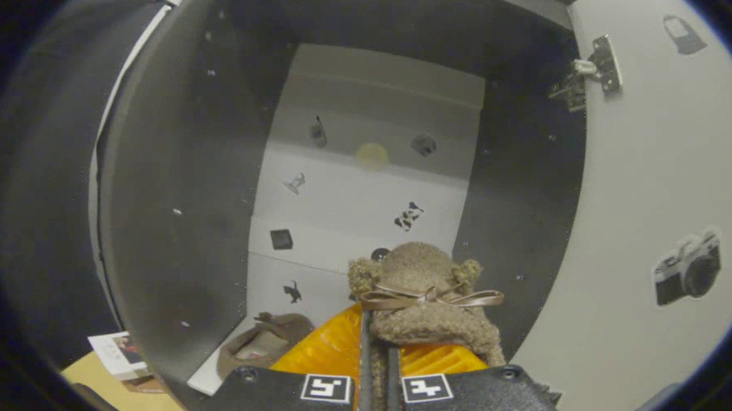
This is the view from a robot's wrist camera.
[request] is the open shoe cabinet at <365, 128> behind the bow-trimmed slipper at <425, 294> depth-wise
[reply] yes
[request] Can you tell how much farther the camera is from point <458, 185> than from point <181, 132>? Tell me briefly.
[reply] About 21.1 cm further away.
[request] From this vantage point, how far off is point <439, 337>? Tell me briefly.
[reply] Approximately 9.7 cm.
